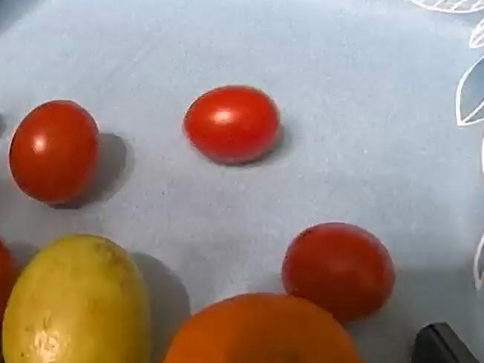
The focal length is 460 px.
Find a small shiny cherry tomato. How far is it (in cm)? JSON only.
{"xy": [335, 266], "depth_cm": 10.3}
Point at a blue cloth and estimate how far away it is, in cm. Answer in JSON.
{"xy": [450, 59], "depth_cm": 19.4}
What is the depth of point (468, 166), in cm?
14.9
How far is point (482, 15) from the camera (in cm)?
19.4
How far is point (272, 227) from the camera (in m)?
0.14
